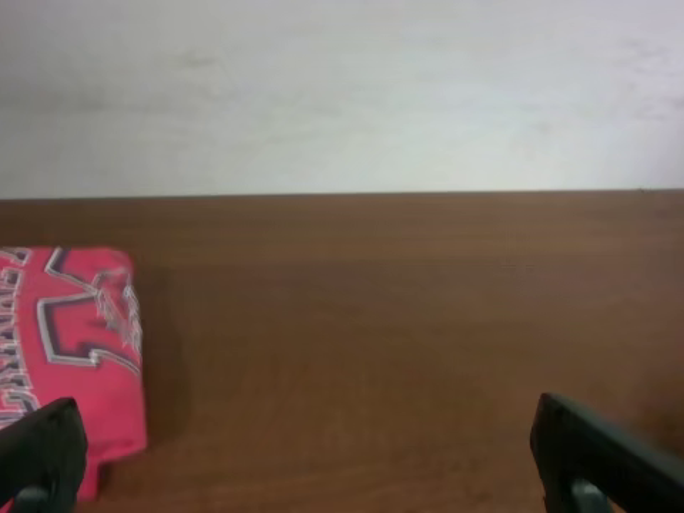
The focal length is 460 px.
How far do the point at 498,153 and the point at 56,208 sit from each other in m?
0.580

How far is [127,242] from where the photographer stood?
0.502 metres

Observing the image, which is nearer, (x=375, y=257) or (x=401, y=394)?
(x=401, y=394)

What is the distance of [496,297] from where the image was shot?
1.600ft

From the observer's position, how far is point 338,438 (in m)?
0.338

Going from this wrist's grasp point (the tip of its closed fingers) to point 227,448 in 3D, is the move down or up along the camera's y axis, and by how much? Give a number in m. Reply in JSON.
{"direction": "down", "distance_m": 0.102}

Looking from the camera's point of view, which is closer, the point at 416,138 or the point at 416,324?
the point at 416,324

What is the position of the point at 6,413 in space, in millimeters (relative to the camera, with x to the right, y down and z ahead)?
(-191, 90, 249)

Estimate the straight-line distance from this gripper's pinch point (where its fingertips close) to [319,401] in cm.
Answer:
27.9

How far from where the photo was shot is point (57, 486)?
8.2 cm

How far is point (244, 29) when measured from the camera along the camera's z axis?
1.630ft

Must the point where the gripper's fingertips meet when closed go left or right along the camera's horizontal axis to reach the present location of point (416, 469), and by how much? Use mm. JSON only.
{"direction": "right", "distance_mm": 59}

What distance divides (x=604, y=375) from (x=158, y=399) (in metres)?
0.375

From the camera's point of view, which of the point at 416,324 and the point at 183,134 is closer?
the point at 416,324

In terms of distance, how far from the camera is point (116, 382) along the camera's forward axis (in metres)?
0.290

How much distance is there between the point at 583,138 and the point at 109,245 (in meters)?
0.633

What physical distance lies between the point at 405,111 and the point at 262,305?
313 mm

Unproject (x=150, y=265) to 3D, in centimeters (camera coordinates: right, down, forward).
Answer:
(-20.1, 1.0, 47.3)

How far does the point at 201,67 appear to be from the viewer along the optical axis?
51.1cm

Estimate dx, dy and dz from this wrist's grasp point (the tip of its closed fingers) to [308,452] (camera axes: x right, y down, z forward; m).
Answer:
(-0.017, 0.105, 0.231)

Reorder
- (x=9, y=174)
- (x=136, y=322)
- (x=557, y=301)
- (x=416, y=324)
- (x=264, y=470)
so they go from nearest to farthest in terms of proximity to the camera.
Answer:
(x=264, y=470)
(x=136, y=322)
(x=416, y=324)
(x=557, y=301)
(x=9, y=174)

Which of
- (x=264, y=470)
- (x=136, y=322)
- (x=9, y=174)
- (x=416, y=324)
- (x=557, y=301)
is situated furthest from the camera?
(x=9, y=174)

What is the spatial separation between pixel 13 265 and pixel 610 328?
529 millimetres

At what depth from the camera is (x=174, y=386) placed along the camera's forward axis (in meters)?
0.357

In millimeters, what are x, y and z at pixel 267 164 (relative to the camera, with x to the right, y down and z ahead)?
(-97, -119, 594)

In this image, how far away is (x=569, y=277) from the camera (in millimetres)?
531

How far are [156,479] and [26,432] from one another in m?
0.263
